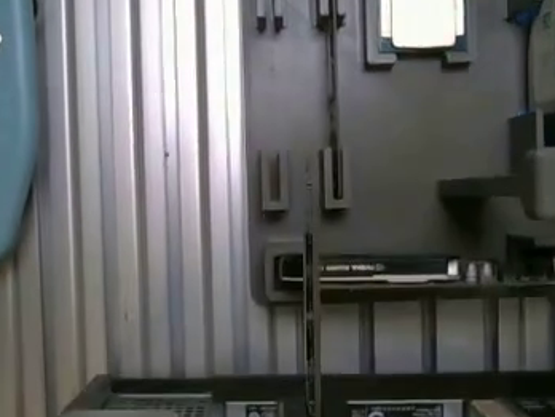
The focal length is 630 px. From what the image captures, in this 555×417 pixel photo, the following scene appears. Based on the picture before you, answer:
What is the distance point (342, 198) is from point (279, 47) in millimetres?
101

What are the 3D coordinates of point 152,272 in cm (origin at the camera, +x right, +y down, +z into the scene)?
(-7.8, 4.0, 38.8)

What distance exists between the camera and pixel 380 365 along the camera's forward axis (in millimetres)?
393

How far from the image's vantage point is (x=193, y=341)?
1.275ft

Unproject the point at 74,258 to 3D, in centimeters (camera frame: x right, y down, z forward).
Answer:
(-12.6, 3.1, 38.6)

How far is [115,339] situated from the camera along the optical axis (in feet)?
1.27

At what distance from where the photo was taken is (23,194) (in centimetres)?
35.1

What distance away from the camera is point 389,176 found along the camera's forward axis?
1.261ft

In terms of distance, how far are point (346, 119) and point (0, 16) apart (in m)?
0.20

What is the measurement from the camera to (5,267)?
385mm

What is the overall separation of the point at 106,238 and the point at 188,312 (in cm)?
6.9

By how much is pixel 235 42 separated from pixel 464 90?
0.14 meters

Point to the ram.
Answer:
(308, 347)

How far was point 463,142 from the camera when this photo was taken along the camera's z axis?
0.39 metres

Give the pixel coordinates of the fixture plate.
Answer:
(393, 157)

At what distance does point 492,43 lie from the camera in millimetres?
387

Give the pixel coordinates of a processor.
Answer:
(420, 11)
